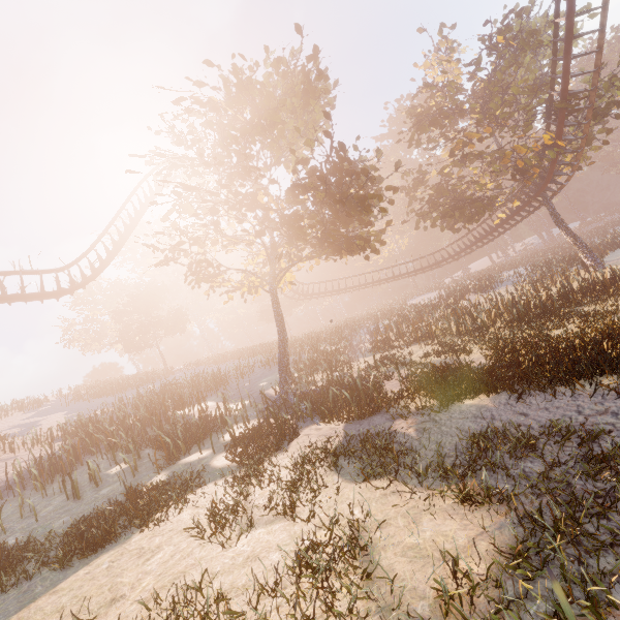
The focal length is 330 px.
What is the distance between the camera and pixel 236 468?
9.61 meters

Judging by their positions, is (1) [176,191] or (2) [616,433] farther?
(1) [176,191]

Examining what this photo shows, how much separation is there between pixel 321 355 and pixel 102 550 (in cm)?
1772

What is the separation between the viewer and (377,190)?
51.5 ft

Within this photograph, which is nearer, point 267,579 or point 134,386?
point 267,579

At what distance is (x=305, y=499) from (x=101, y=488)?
8217 mm

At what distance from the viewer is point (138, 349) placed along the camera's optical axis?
42.2m

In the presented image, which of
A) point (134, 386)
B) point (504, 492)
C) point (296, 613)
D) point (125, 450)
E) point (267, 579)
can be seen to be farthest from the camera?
point (134, 386)

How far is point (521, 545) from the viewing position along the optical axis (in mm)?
3822

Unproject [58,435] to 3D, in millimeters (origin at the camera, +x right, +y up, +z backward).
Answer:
(-14448, -7178, -18948)

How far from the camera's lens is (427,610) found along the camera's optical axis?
3.78 metres

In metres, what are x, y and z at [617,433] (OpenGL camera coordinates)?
(5.15, -2.06, -5.63)

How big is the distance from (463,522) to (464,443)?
2369 mm

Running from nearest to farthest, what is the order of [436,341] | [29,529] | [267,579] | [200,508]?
[267,579]
[200,508]
[29,529]
[436,341]

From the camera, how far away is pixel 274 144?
14665 millimetres

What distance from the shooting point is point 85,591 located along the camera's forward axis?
620cm

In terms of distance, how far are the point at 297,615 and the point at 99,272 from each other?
23.6m

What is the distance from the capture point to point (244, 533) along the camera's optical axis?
6.43 metres

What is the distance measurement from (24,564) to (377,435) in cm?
872

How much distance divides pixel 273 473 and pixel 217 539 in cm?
229

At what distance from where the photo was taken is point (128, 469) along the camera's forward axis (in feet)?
39.5

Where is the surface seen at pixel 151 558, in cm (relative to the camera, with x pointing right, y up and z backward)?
(-314, -491, -660)

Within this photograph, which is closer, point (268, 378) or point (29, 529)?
point (29, 529)
